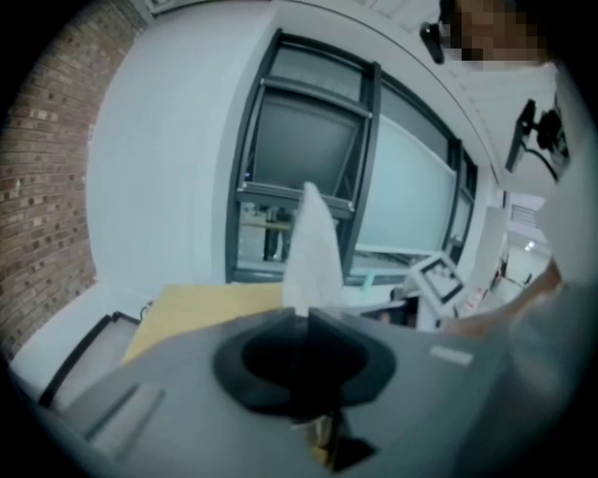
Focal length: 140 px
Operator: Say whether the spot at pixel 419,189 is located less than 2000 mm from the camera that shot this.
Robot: Yep.
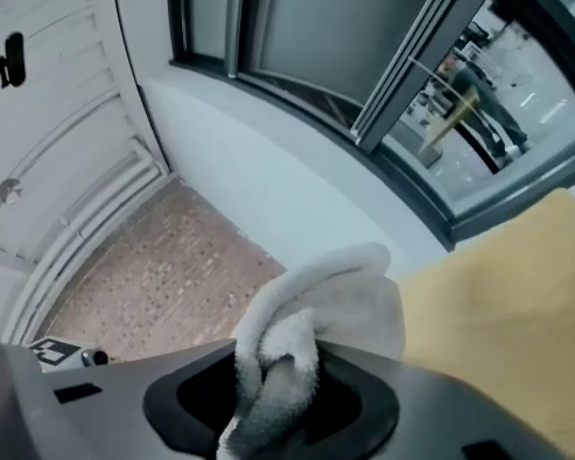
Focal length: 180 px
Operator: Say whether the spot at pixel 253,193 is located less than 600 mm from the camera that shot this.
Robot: Nope.
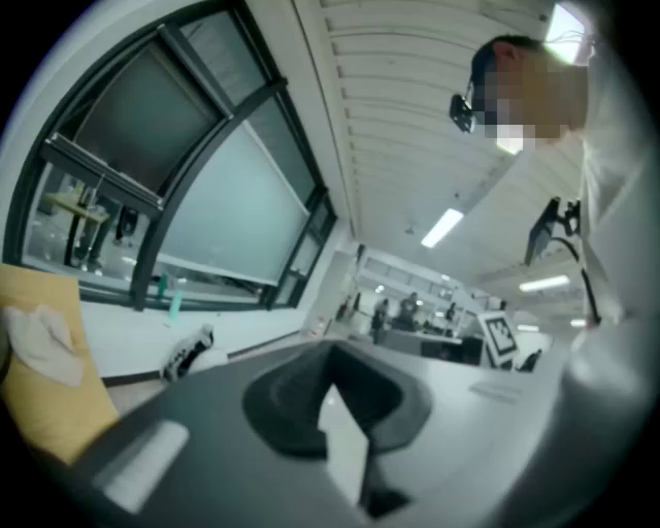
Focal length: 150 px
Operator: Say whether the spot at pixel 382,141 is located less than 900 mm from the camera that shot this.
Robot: Nope.
